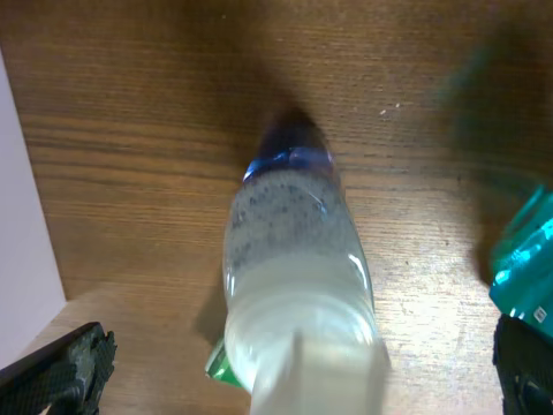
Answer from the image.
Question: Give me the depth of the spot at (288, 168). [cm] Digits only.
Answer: 11.5

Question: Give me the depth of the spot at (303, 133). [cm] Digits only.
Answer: 20.1

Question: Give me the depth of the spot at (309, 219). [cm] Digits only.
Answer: 10.9

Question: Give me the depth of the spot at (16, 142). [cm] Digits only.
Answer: 20.6

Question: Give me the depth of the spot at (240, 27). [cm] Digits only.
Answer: 18.5

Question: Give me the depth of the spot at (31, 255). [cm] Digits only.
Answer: 22.1

